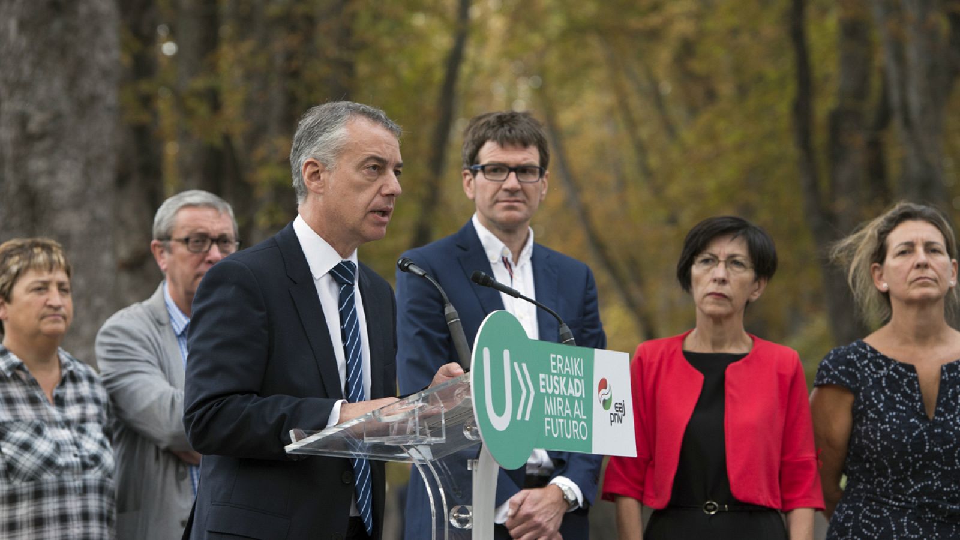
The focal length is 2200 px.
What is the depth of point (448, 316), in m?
6.84
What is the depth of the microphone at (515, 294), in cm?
695.3
